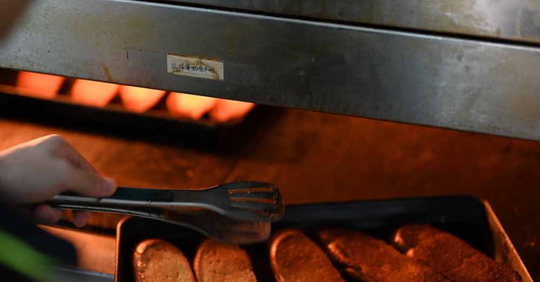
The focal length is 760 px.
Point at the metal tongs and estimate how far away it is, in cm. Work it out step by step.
Position in the image: (195, 208)
Endpoints: (51, 200), (284, 212)
Apparent size = √((284 - 51)² + (212 - 200)²) = 233 px
True size ≈ 24.3 cm
Distance from the camera = focal length · true size / apparent size = 760 · 24.3 / 233 = 79.3 cm
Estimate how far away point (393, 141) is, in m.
1.161
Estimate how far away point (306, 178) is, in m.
1.063
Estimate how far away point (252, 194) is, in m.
0.801
